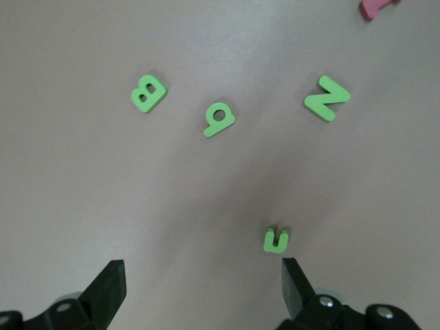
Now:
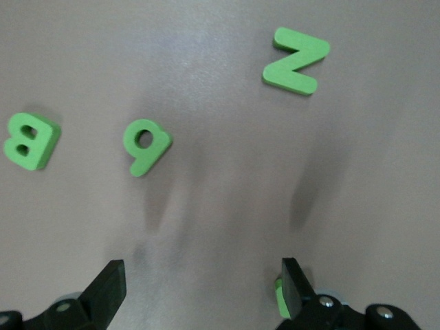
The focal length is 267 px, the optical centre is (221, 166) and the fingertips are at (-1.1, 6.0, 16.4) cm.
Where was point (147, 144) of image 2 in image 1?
[219, 119]
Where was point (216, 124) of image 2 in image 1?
[265, 120]
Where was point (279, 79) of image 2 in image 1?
[313, 106]
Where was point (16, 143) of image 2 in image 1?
[140, 92]
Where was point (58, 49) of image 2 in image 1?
[182, 40]
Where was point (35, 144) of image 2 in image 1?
[151, 96]
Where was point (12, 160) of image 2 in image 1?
[134, 102]
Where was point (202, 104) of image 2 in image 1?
[260, 105]
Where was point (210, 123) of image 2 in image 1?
[261, 118]
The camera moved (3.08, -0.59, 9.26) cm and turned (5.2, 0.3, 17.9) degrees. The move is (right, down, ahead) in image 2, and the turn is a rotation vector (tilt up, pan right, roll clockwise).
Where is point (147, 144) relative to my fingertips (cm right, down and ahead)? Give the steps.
Match in image 1: (219, 119)
Lens distortion: small
With the camera's turn undone = (219, 119) rotated by (-5.2, -0.3, -17.9) degrees = (207, 146)
Shift in x = 207 - 147 = 60 px
Pixels from centre = 207 - 221 = -14 px
Depth = (focal length * move right - pixels from centre * move ahead) / shift = (267 * 3.08 - (-14) * 9.26) / 60 = (822.36 - (-129.64)) / 60 = 952 / 60 = 15.9 cm
Right of the camera = (x - centre x) * depth / focal length = (147 - 221) * 15.9 / 267 = -4.4 cm
Down from the camera = (y - centre y) * depth / focal length = (144 - 166) * 15.9 / 267 = -1.3 cm
From the fingertips = (right, down, depth) - fingertips = (-4.4, -1.3, 15.9) - (-1.1, 6.0, 16.4) = (-3.3, -7.3, -0.5) cm
Would closing now pinch that exact spot? no
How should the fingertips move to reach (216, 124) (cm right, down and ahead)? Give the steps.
Match in image 1: (265, 120)
Lens distortion: small
With the camera's turn undone = (265, 120) rotated by (-5.2, -0.3, -17.9) degrees = (251, 133)
Shift in x = 251 - 216 = 35 px
Pixels from centre = 251 - 221 = 30 px
Depth = (focal length * move right - pixels from centre * move ahead) / shift = (267 * 3.08 - 30 * 9.26) / 35 = (822.36 - 277.8) / 35 = 544.56 / 35 = 15.6 cm
Right of the camera = (x - centre x) * depth / focal length = (216 - 221) * 15.6 / 267 = -0.3 cm
Down from the camera = (y - centre y) * depth / focal length = (124 - 166) * 15.6 / 267 = -2.5 cm
From the fingertips = (right, down, depth) - fingertips = (-0.3, -2.5, 15.6) - (-1.1, 6.0, 16.4) = (0.8, -8.5, -0.8) cm
Would closing now pinch that exact spot? no
